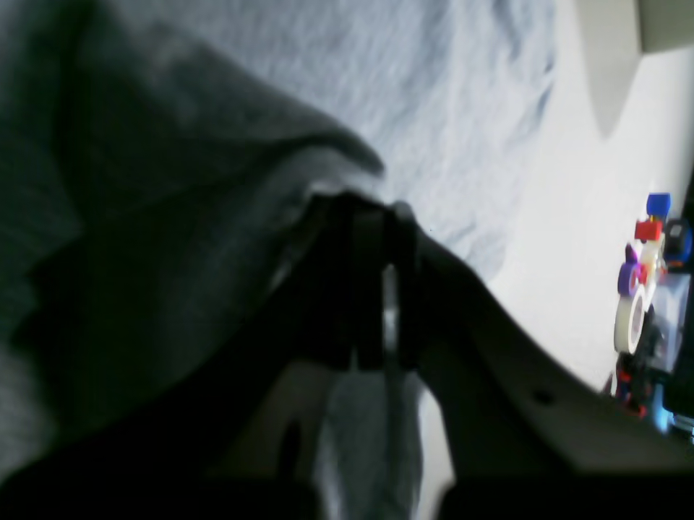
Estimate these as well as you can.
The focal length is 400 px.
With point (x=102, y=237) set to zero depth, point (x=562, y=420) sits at -57 mm.
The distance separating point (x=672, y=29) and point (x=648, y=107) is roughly 156 mm.
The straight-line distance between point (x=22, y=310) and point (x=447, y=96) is 205 mm.
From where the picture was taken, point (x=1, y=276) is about 98 mm away.
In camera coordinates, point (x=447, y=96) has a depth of 217 mm.
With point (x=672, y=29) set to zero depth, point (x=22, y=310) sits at -378 mm.
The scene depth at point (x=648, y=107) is 608 mm.
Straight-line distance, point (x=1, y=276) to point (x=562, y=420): 119 mm.
